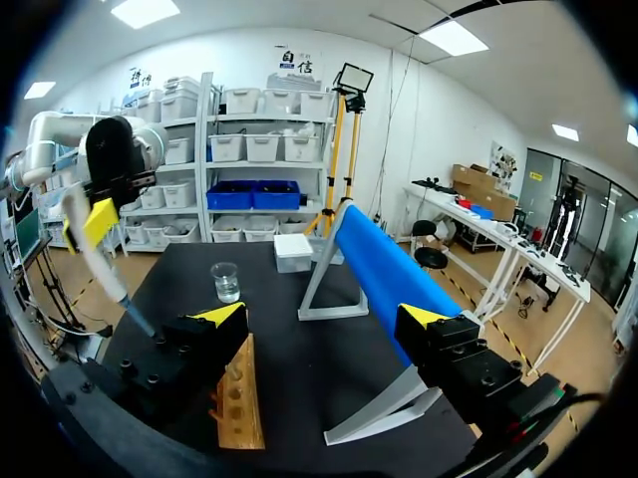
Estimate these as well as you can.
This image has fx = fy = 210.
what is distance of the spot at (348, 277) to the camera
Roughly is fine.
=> Approximately 0.61 m.
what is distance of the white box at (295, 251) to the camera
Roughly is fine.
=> Approximately 0.60 m.
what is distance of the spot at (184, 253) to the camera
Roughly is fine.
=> Approximately 0.63 m.
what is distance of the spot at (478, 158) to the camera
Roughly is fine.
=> Approximately 2.81 m.
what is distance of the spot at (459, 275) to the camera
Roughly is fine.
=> Approximately 2.03 m.
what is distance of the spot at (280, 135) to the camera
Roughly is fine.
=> Approximately 1.55 m.
